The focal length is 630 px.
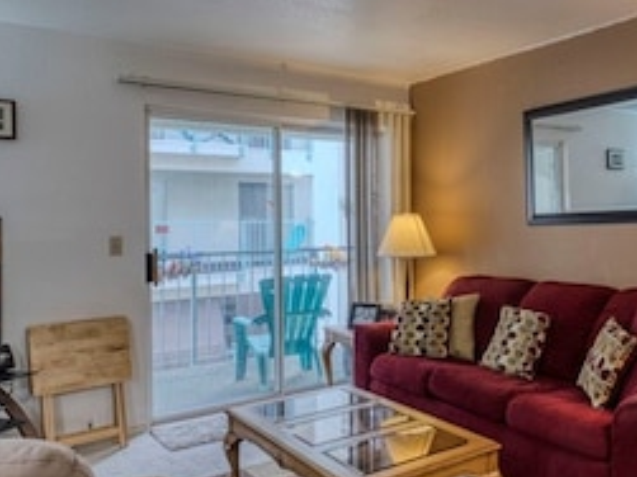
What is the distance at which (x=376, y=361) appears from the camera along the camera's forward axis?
379 cm

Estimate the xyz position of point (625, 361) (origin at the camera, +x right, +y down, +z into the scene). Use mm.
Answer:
(1303, 527, 2475)

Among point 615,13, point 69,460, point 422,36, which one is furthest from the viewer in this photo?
point 422,36

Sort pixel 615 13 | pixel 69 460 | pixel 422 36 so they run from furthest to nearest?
pixel 422 36
pixel 615 13
pixel 69 460

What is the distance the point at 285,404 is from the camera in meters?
3.13

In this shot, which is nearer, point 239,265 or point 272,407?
point 272,407

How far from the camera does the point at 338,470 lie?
2.23 m

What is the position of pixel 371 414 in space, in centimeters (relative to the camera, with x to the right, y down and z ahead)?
(27, 78, 286)

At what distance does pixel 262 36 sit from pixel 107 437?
248 centimetres

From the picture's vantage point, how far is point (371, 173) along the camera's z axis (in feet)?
15.9

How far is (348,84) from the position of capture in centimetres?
479

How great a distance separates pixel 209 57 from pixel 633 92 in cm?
269

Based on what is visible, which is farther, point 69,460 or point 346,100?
point 346,100

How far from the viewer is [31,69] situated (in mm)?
3966

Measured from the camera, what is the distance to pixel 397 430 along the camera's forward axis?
8.62 feet

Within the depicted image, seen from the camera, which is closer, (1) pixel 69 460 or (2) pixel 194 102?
(1) pixel 69 460

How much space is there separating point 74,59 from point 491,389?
2987 mm

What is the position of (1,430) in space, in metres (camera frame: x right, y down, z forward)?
(-1.40, 0.89, 3.50)

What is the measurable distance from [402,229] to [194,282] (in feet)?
4.70

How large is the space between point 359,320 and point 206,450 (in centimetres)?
126

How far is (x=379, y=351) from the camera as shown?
3886 millimetres

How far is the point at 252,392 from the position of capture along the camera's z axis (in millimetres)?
4735

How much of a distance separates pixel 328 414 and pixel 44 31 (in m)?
2.69
